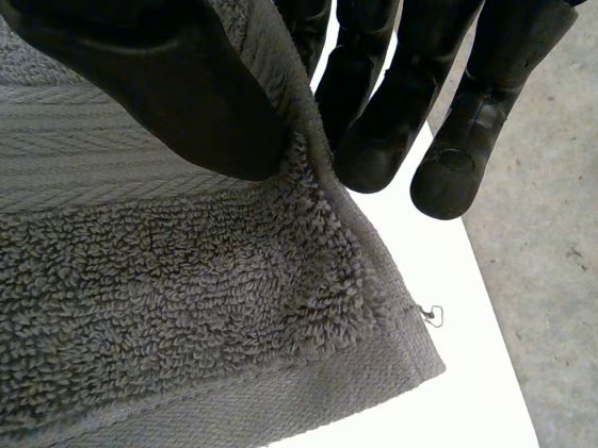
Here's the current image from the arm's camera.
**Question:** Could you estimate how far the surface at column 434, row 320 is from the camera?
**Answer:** I'd say 424 mm.

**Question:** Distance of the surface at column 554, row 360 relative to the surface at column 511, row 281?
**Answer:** Best guess: 102 mm.

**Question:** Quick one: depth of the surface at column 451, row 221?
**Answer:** It's roughly 512 mm from the lens.

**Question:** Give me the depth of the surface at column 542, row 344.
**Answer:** It's roughly 493 mm from the lens.

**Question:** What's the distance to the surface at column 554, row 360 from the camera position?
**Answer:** It's roughly 486 mm from the lens.

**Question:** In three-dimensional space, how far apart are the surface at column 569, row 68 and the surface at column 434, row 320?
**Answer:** Approximately 317 mm.

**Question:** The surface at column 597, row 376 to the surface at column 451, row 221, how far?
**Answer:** The distance is about 234 mm.

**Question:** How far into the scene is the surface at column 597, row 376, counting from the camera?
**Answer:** 461 mm, roughly.

